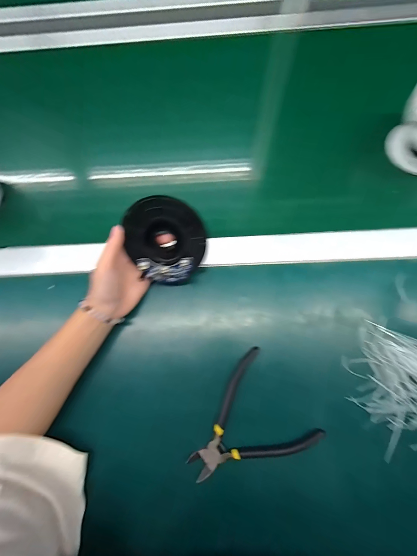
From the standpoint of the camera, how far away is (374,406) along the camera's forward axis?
10.89 inches

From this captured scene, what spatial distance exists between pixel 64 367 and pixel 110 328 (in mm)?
62

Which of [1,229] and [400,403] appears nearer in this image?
[400,403]

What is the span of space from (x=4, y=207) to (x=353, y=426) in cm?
57.7

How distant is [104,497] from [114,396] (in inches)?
4.04

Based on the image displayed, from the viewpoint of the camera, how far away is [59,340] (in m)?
0.26

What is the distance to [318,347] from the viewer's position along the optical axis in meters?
0.30

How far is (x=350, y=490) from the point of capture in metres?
0.26

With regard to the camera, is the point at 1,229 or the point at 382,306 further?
the point at 1,229

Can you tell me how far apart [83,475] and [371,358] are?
0.36 meters

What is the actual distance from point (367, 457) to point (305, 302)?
184 mm

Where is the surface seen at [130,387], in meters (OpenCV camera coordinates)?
(-0.100, 0.141, 0.303)

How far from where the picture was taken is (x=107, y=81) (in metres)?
0.66

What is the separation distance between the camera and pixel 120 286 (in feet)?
0.91

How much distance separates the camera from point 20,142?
1.963ft

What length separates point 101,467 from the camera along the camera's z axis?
0.893 ft

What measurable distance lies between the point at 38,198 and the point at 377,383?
0.58 m

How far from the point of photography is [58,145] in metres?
0.68

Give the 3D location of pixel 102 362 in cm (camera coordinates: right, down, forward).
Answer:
(-13.2, 10.5, 29.4)

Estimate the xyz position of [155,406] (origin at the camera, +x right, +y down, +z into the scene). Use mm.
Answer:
(-70, 170, 312)

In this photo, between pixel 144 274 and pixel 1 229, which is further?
pixel 1 229
